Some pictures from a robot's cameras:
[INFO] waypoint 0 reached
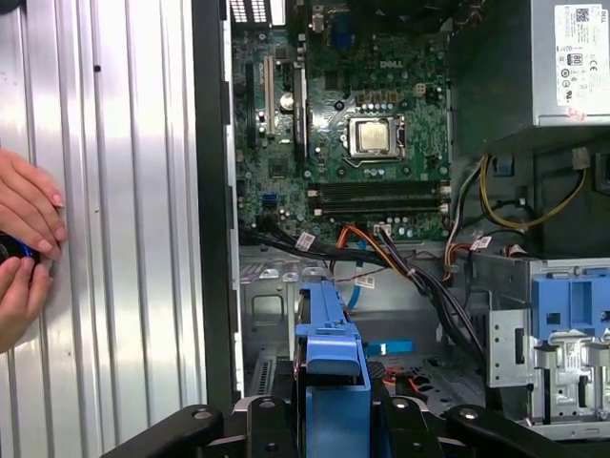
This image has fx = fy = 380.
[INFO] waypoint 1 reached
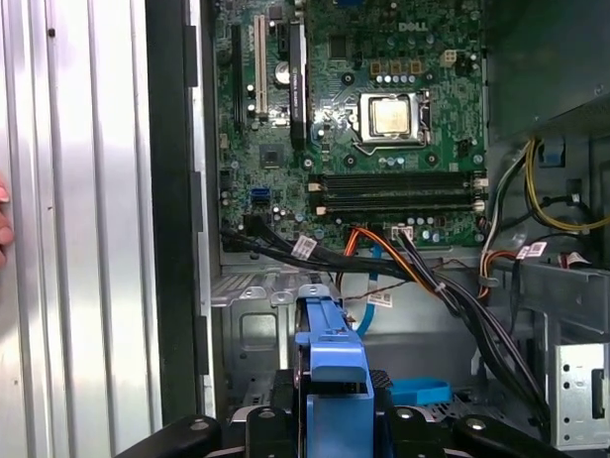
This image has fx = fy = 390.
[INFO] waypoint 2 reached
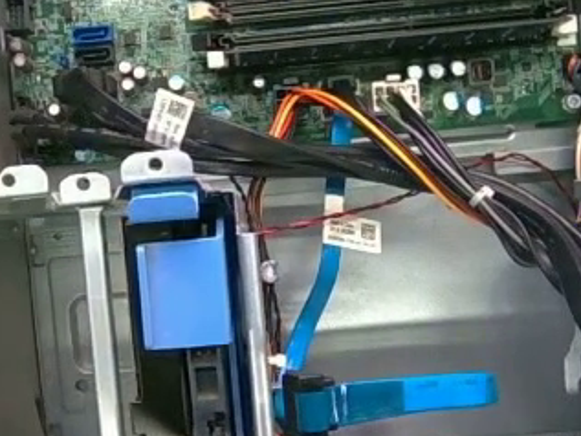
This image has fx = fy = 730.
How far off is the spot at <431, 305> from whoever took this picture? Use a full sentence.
The camera is separated from the spot at <431, 305> by 34.0 cm.
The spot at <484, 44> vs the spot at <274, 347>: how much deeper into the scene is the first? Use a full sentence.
How much farther the spot at <484, 44> is than the spot at <274, 347> from the camera: 5.1 cm.
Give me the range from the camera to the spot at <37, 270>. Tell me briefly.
The spot at <37, 270> is at a depth of 32.2 cm.
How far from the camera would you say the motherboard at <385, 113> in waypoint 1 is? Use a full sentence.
The distance from the camera to the motherboard at <385, 113> in waypoint 1 is 35.8 cm.
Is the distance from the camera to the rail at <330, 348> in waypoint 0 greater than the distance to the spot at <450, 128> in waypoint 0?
nope
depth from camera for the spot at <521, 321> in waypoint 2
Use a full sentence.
The range from the camera to the spot at <521, 321> in waypoint 2 is 34.2 cm.
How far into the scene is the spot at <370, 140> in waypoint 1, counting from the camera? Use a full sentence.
Relative to the camera, the spot at <370, 140> in waypoint 1 sits at a depth of 35.8 cm.
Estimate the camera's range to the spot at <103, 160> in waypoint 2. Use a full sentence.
The depth of the spot at <103, 160> in waypoint 2 is 31.2 cm.
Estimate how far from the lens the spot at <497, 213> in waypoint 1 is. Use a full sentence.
The scene depth at the spot at <497, 213> in waypoint 1 is 36.4 cm.
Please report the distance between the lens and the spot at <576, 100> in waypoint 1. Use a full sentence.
The camera sees the spot at <576, 100> in waypoint 1 at a depth of 25.5 cm.
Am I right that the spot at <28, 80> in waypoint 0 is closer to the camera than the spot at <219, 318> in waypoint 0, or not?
nope
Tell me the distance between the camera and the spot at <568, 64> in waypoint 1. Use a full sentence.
The range from the camera to the spot at <568, 64> in waypoint 1 is 26.3 cm.
